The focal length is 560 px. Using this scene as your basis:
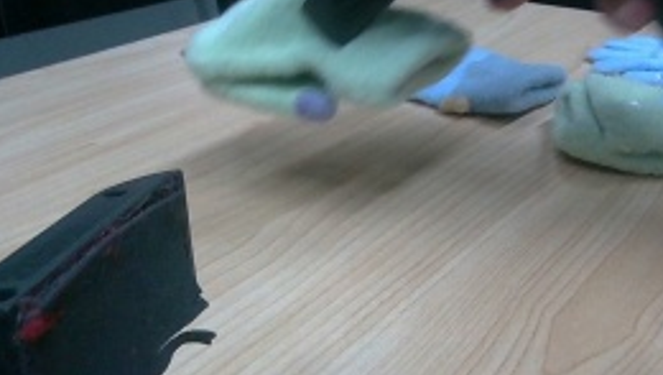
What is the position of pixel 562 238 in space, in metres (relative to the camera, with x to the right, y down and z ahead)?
(0.090, 0.020, 0.206)

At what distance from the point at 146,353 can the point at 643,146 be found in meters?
0.223

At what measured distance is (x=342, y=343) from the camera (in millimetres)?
178

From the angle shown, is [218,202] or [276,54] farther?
[218,202]

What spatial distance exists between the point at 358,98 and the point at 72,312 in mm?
163

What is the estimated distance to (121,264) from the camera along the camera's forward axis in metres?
0.075

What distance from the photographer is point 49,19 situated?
168.7cm

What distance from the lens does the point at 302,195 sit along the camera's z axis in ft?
0.850

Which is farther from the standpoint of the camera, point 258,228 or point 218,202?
point 218,202

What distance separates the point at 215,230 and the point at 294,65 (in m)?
0.078

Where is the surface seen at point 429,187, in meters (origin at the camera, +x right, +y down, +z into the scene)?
(0.045, 0.000, 0.250)

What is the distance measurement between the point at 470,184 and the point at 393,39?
0.076 meters

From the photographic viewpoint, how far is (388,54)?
0.213 metres

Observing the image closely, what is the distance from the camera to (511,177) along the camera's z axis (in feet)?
0.812

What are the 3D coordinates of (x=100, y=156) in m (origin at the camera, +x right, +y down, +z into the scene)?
(-0.125, -0.017, 0.324)

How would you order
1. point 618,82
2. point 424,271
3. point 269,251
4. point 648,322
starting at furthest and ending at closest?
point 618,82 → point 269,251 → point 424,271 → point 648,322

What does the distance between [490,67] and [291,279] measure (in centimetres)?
19.9

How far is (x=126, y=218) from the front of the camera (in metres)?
0.078

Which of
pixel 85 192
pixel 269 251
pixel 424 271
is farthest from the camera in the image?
pixel 85 192

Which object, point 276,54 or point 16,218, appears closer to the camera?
point 276,54

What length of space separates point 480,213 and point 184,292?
162 mm

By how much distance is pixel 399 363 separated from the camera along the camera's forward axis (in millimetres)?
167

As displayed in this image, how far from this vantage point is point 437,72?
0.223m
